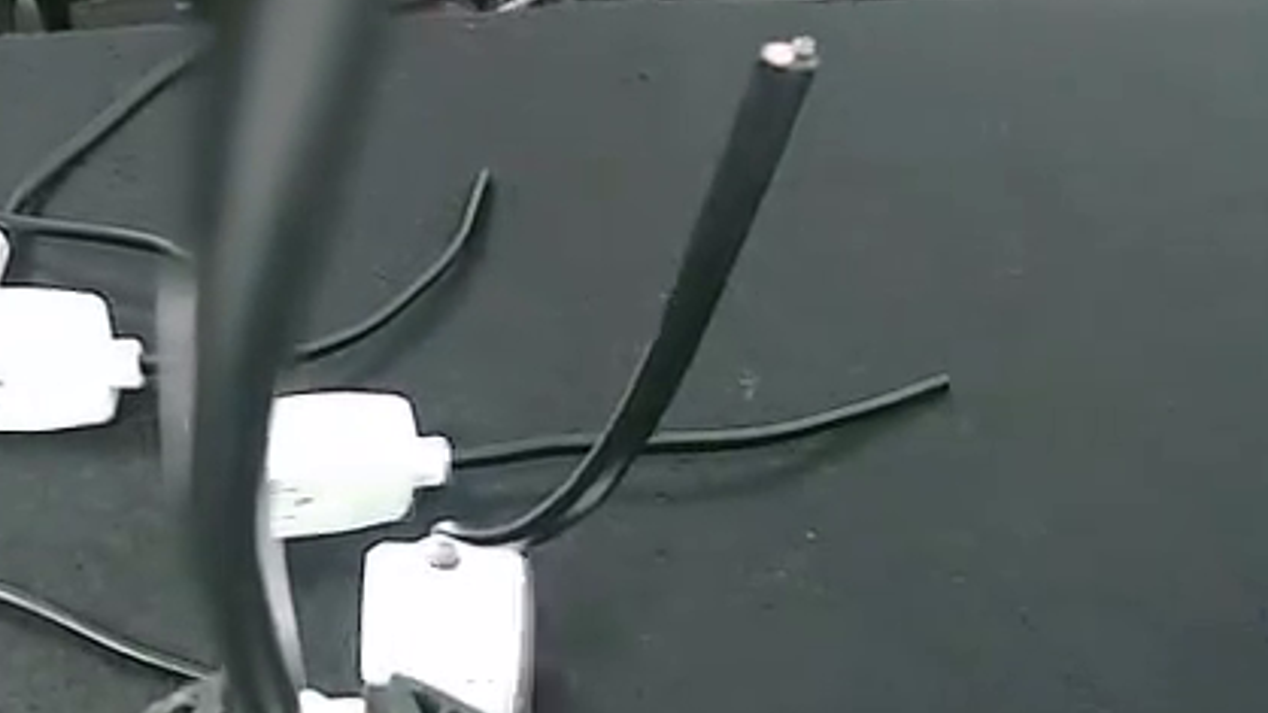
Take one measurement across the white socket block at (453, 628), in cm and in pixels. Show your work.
Physical size ≈ 3.1 cm
Endpoints: (362, 628), (532, 628)
Size in the image = 532 - 362 = 170 px
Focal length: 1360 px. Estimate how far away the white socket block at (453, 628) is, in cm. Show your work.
Distance = focal length × physical size / size in the image = 1360 × 3.1 / 170 = 24.8 cm
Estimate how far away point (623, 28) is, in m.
0.385
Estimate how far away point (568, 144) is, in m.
0.361
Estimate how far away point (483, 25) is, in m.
0.385
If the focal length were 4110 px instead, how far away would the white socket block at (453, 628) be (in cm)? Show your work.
Distance = focal length × physical size / size in the image = 4110 × 3.1 / 170 = 74.9 cm
